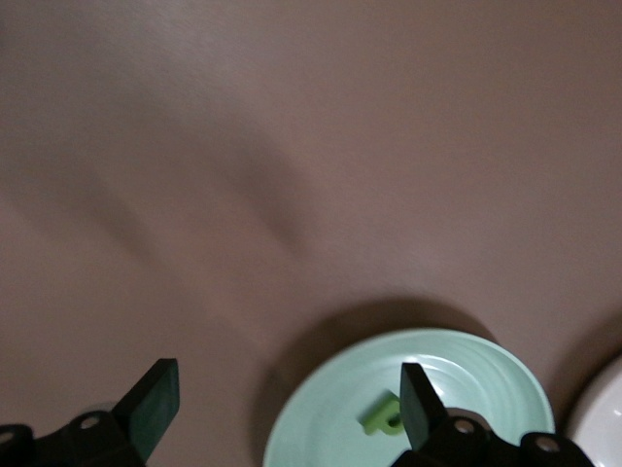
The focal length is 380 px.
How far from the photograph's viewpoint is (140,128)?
21.2 cm

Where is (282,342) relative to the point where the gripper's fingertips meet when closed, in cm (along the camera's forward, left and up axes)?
(8.5, 1.1, -0.7)

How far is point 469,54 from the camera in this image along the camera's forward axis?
8.76 inches

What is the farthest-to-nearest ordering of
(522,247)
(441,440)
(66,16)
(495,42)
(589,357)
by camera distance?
(589,357), (522,247), (495,42), (66,16), (441,440)

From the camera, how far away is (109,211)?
0.219 m

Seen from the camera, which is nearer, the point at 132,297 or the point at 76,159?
the point at 76,159

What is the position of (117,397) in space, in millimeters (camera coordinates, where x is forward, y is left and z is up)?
(244, 129, -104)

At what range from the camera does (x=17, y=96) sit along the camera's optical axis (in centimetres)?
20.1

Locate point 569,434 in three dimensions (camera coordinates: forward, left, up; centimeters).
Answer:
(27.3, -18.7, -14.4)

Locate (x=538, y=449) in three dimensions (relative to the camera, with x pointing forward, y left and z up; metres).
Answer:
(0.094, -0.056, -0.053)

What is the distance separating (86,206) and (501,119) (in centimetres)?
25.5

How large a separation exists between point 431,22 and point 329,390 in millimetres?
237

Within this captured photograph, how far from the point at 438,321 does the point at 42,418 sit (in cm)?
26.8

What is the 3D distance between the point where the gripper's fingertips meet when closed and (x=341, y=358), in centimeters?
6.9

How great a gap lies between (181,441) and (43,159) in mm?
199

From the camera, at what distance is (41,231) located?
0.713 feet

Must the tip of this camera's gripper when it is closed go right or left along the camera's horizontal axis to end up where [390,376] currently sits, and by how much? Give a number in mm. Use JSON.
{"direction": "right", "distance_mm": 62}

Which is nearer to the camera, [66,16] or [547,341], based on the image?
[66,16]

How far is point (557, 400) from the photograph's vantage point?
0.283m

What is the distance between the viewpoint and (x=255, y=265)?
0.236 meters

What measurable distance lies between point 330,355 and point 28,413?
19.8 centimetres

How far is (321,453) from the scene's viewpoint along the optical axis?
0.264 meters

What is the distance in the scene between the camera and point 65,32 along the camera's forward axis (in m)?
0.198

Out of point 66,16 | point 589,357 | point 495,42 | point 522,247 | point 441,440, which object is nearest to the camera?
point 441,440

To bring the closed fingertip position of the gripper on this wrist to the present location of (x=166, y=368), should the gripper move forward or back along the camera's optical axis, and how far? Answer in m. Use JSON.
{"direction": "back", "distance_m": 0.024}

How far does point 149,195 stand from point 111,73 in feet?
0.223

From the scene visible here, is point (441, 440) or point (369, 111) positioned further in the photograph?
point (369, 111)
